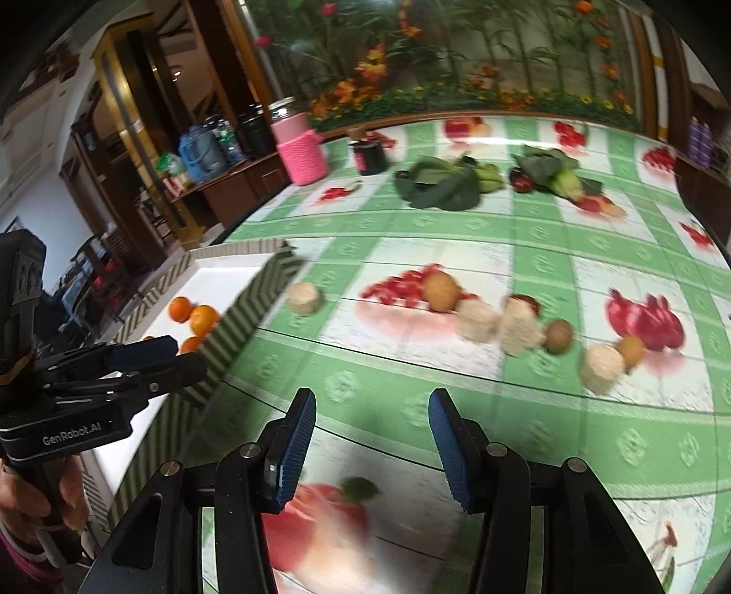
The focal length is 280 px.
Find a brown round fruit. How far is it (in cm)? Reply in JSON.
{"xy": [440, 291], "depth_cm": 18.8}
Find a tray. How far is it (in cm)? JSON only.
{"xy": [238, 304], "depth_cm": 22.3}
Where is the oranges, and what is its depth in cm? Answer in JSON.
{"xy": [203, 320], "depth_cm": 23.9}
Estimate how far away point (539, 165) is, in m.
0.26
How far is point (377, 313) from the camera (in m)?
0.22
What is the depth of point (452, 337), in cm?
18.6
